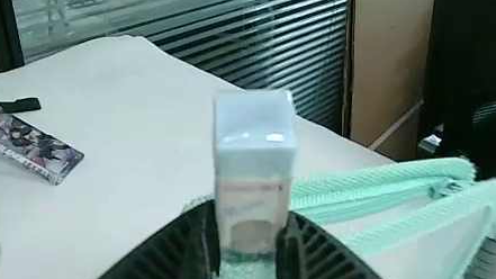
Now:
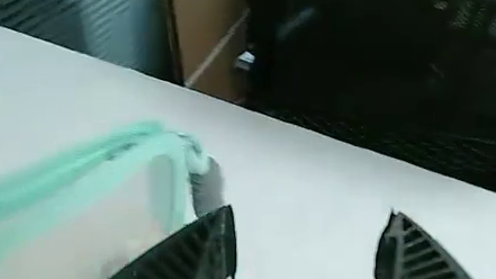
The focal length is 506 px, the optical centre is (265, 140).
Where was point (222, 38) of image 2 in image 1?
[394, 123]
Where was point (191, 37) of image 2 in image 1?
[362, 116]
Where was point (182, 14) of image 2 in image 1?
[358, 91]
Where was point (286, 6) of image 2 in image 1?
out of view
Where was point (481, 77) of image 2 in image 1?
out of view
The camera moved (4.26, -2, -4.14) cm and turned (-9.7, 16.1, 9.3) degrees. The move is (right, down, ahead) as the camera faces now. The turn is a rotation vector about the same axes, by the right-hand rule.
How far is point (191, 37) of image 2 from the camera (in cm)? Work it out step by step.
Same point in image 1: (362, 116)
Lens distortion: small
Corrected for the turn = (362, 116) rotated by (9.7, -16.1, -9.3) degrees = (207, 25)
Shift in x = 207 - 191 = 16 px
Pixels from centre = 207 - 265 = -58 px
Depth = (focal length * move right - pixels from centre * move ahead) / shift = (506 * 4.26 - (-58) * (-4.14)) / 16 = (2155.56 - 240.12) / 16 = 1915.44 / 16 = 119.7 cm
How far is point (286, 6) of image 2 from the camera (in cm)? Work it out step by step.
Same point in image 1: out of view, so can't triangulate
Depth ~ 58.3 cm
